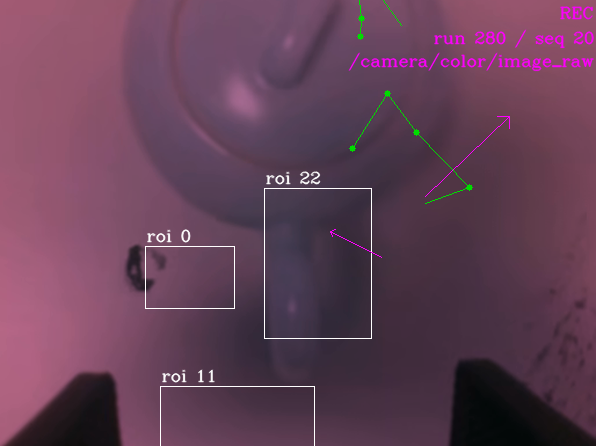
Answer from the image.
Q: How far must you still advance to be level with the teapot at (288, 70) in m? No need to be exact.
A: ~0.03 metres.
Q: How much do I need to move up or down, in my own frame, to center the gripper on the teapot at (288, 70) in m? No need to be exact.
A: 0.05 metres up.
